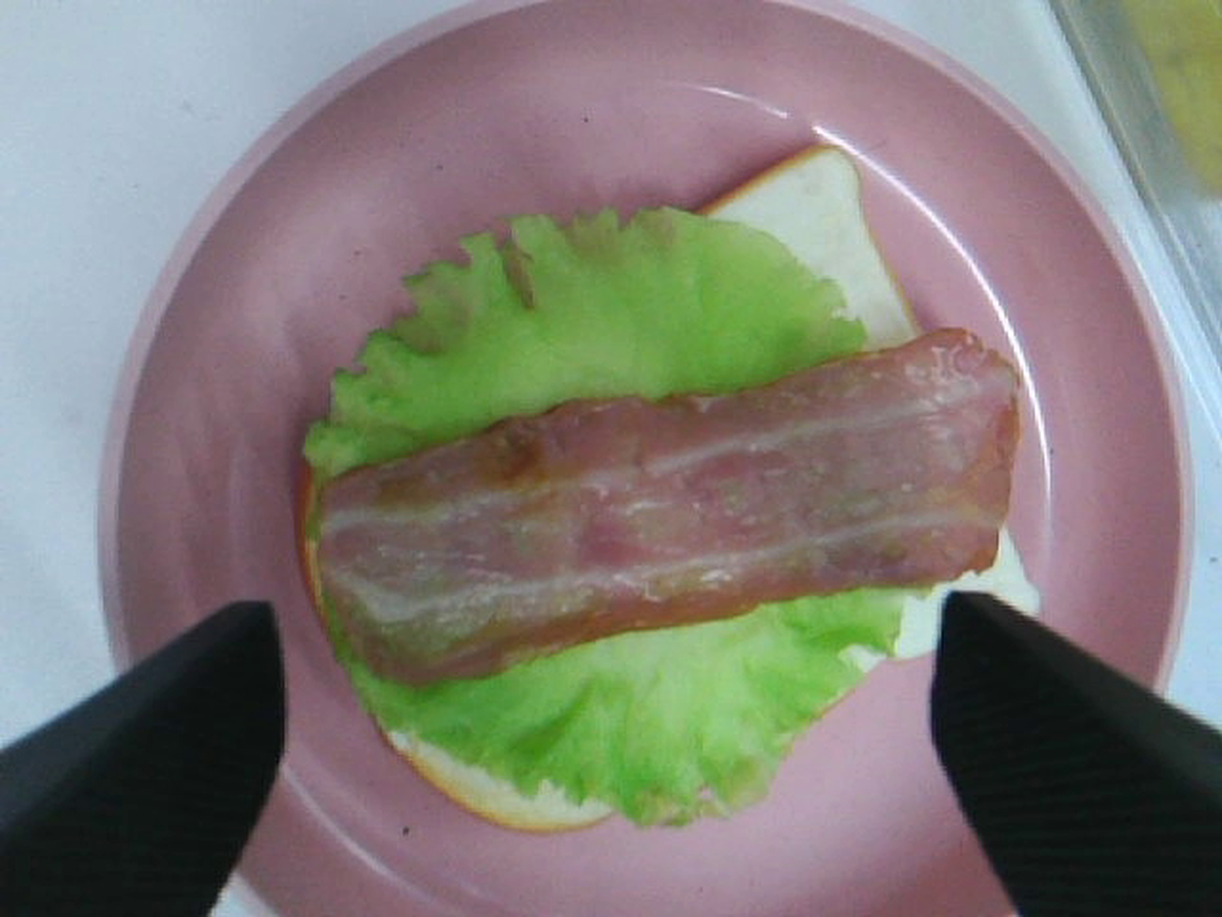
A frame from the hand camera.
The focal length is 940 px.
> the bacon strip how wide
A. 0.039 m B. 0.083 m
A.
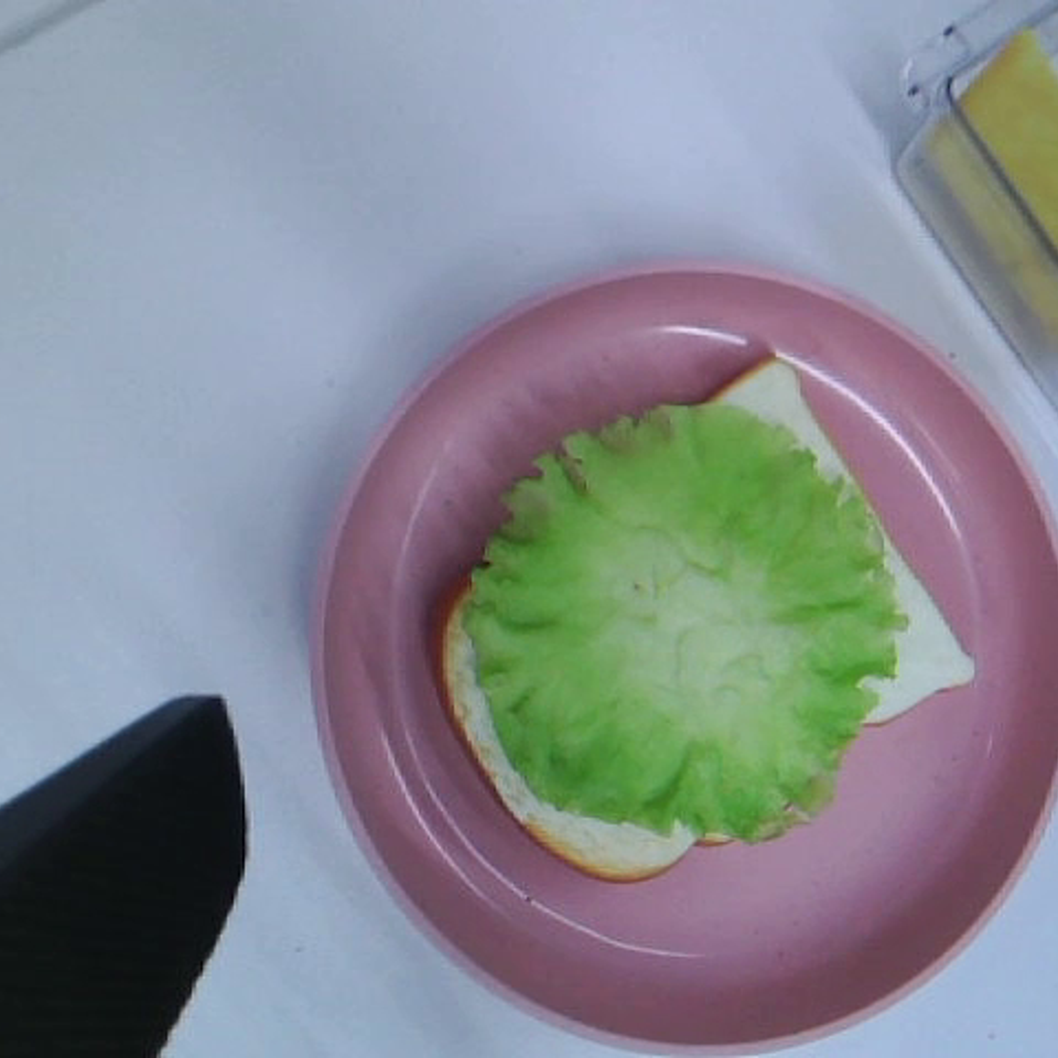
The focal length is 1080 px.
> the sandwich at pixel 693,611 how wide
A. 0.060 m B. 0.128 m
B.
